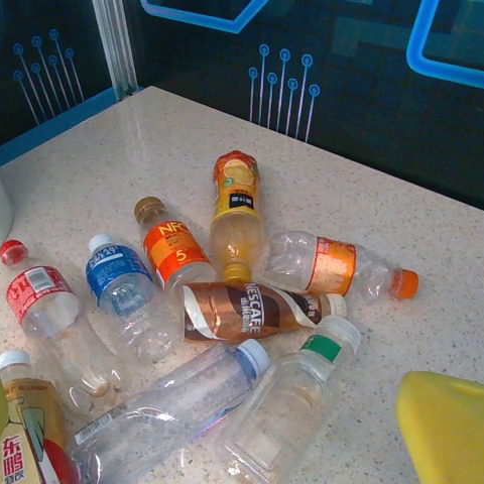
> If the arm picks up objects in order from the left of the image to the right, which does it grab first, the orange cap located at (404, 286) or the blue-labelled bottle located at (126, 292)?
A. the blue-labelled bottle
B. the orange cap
A
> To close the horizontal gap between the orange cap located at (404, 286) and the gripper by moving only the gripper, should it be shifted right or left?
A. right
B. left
A
